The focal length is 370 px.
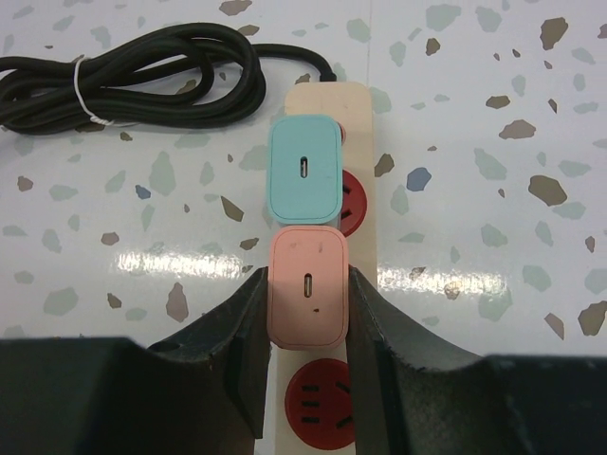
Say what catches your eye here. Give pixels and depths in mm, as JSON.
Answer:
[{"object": "strip", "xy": [361, 108], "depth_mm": 188}, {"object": "pink plug", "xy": [305, 288], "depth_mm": 127}]

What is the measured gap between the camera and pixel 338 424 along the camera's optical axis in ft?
0.52

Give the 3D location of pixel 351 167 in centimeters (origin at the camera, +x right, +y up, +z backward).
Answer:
(2.0, 3.2, -18.3)

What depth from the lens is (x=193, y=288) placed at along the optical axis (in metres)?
0.20

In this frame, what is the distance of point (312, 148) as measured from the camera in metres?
0.14

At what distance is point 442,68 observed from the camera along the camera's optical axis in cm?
22.3

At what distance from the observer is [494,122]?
215mm

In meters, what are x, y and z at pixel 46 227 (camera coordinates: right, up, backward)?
(-0.152, 0.004, -0.213)

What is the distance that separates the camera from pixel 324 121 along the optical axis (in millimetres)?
138

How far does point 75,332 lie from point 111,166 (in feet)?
0.31

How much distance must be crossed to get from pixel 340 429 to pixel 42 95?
0.23m

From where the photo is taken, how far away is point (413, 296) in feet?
0.65

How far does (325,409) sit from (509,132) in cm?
18.1

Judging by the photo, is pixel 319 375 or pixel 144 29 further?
pixel 144 29

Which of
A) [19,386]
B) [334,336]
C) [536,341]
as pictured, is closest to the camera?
[19,386]

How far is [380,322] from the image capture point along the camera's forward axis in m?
0.09

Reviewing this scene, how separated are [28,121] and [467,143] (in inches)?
9.83

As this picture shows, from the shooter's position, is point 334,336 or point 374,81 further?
point 374,81
